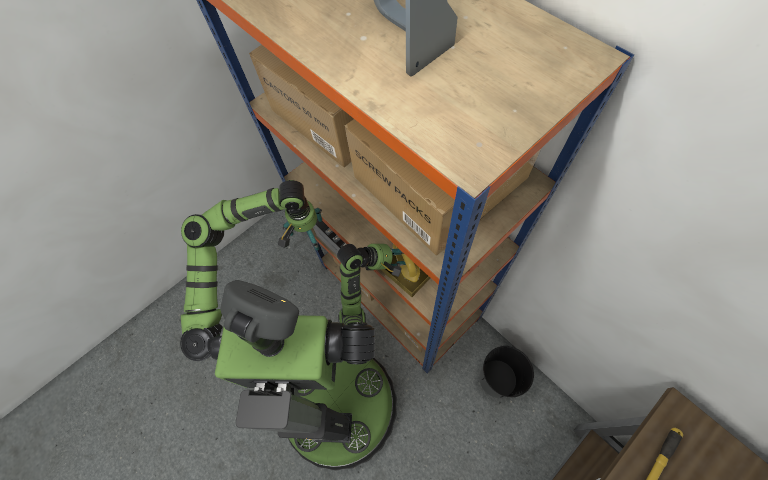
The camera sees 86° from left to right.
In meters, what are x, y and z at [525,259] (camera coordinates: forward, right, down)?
(1.591, 0.542, 0.075)

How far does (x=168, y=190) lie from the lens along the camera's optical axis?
206.9 cm

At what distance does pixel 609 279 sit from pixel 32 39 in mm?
1955

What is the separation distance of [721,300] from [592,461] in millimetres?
1174

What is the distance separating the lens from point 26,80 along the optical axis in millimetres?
1366

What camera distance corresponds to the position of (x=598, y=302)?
1413mm

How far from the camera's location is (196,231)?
1110mm

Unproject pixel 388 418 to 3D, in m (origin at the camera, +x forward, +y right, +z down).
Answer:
(1.999, 0.022, 0.858)

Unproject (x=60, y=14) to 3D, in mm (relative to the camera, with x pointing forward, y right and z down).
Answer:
(1317, -1025, -714)

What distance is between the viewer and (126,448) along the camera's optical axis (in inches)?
85.89

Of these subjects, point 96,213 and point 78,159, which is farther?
point 96,213

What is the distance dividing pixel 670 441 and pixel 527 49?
4.040 ft

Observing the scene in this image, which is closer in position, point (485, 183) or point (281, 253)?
point (485, 183)

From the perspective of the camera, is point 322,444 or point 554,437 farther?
point 554,437

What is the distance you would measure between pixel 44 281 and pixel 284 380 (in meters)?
1.573

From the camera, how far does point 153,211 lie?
2.088 meters

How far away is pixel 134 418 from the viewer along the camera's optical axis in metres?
2.245

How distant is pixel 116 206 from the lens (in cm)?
191.8

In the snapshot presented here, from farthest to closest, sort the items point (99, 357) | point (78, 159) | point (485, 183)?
point (99, 357) → point (78, 159) → point (485, 183)

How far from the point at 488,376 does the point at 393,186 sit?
5.263 ft

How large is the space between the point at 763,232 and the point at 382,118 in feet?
2.573

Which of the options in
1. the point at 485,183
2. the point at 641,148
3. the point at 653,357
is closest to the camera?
the point at 485,183

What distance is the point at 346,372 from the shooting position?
206.3 cm
